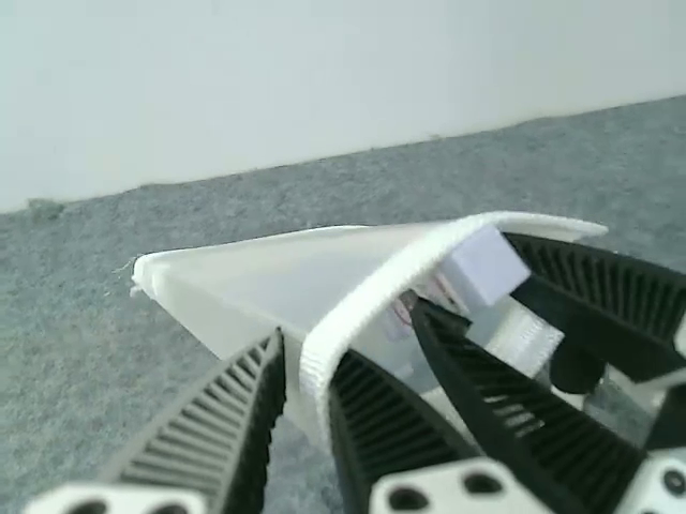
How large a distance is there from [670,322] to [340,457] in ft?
0.341

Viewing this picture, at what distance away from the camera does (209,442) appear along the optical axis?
0.282 feet

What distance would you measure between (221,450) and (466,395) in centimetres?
6.0

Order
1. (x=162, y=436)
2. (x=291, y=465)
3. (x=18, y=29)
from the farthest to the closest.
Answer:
(x=18, y=29) → (x=291, y=465) → (x=162, y=436)

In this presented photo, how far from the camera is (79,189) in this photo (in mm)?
475

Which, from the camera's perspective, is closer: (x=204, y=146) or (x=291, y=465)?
(x=291, y=465)

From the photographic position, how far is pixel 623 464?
10.1 cm

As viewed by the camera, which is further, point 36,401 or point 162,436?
point 36,401

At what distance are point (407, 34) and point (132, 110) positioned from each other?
26.1cm

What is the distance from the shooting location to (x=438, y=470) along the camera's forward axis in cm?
7.3

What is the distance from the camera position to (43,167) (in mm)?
456

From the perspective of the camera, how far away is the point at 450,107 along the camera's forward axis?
1.636 feet

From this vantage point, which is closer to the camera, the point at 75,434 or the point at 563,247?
the point at 563,247

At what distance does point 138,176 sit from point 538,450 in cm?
46.5

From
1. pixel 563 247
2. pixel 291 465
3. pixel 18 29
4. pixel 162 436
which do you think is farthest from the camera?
pixel 18 29

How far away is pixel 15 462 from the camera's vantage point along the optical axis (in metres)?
0.264

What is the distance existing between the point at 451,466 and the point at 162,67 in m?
0.437

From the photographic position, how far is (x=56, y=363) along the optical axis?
0.308m

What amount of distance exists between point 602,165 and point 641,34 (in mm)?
160

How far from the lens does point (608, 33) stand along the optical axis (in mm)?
466

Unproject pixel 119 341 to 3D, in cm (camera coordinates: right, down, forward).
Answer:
(-14.5, 5.2, 31.7)

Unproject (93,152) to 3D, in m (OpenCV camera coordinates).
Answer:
(-0.233, -0.103, 0.458)

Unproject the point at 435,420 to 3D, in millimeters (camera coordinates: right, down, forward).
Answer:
(18, 30, 90)
